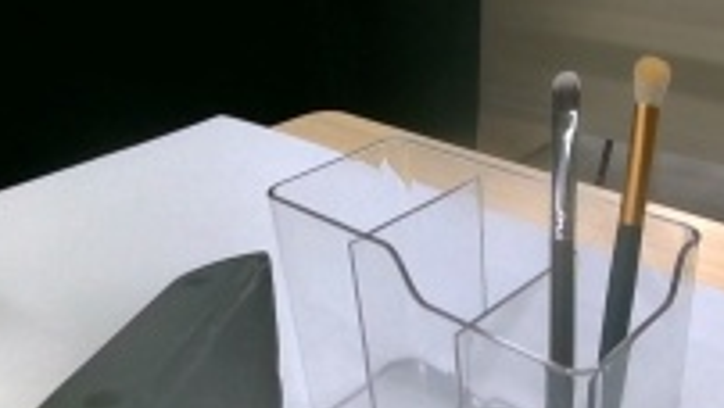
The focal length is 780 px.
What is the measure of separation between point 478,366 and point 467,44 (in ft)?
4.035

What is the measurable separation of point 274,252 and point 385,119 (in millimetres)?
1190

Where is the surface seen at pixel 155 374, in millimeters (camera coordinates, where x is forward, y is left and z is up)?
(72, 18, -15)

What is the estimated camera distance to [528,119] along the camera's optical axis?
180.0 centimetres

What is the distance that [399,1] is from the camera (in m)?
1.451

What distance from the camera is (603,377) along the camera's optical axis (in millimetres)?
184

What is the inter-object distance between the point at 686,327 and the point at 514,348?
0.056m

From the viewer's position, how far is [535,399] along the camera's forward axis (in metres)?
0.195

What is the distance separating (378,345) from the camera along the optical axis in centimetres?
24.3

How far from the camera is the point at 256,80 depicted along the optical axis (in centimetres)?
161.7

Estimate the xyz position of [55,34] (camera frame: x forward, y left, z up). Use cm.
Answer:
(133.8, 47.4, 26.6)

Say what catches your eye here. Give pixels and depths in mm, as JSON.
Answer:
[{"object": "gold-handled brush", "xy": [629, 202], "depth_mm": 215}, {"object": "organiser", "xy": [485, 359], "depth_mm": 204}, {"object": "grey brush", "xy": [564, 323], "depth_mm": 229}]

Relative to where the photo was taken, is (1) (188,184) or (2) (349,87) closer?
(1) (188,184)

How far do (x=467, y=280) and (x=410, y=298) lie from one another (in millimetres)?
57

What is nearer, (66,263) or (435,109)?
(66,263)

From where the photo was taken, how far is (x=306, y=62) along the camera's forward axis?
166.4 centimetres

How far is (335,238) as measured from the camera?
23.7 cm

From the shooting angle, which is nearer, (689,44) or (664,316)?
(664,316)
